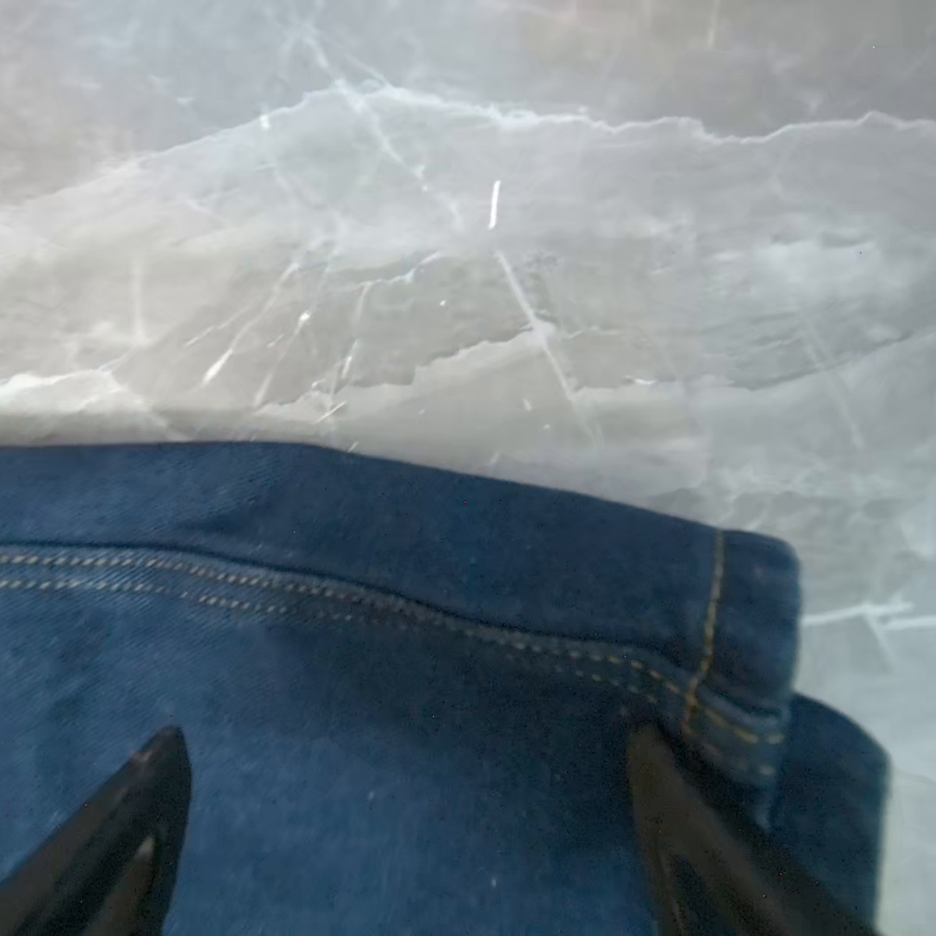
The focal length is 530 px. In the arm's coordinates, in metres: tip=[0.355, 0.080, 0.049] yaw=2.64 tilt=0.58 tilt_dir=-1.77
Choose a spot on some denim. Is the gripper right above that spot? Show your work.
Denim: at (403, 641)
Where the gripper would land: (429, 687)
Error right in the picture ≈ -0.007 m
Error up in the picture ≈ 0.010 m
Picture right, in the arm's axes = (cos(yaw), sin(yaw)) = (cos(2.64), sin(2.64)) = (-0.877, 0.481)
Picture up, in the arm's axes = (-sin(yaw), cos(yaw)) = (-0.481, -0.877)
Move = error right × picture right + error up × picture up = -0.007 × (-0.877, 0.481) + 0.010 × (-0.481, -0.877) = (0.001, -0.012) m
Goal = tip + move = (0.355, 0.080) + (0.001, -0.012) = (0.356, 0.068) m
Length of the move = √(0.001² + (-0.012)²) = 0.012 m
Lined up (within 0.02 m)? 0.012 < 0.02, so yes
